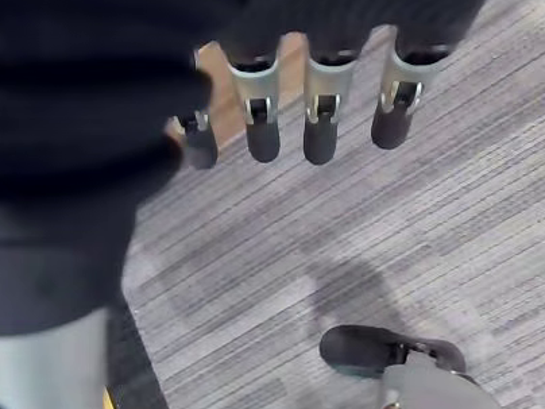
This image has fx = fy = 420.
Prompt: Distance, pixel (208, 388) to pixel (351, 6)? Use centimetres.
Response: About 66.5 centimetres, straight-line.

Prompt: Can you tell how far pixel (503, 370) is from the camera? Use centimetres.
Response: Depth: 56.3 centimetres.

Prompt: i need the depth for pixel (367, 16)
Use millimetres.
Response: 97 millimetres from the camera.

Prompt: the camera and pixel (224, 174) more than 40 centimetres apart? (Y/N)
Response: Y

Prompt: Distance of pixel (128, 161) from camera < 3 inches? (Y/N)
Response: Y

